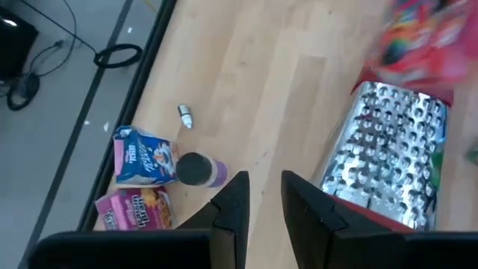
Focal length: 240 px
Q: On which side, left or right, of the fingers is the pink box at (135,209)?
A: The pink box at (135,209)? left.
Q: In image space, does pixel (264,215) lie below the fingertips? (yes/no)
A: Yes.
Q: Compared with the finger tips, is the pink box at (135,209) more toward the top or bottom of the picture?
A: The pink box at (135,209) is nearer the bottom of the picture than the finger tips.
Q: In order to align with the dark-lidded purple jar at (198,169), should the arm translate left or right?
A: Should be left.
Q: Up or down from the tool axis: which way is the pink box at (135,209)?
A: In the end effector's frame, pointing straight at the pink box at (135,209) requires the gripper to move down.
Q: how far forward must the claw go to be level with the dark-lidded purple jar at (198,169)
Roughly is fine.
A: About 19 centimetres along the axis.
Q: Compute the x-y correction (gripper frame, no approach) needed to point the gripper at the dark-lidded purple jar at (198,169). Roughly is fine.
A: The gripper should go 7 centimetres left and 9 centimetres down.
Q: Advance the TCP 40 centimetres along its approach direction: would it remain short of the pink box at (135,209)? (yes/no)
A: no
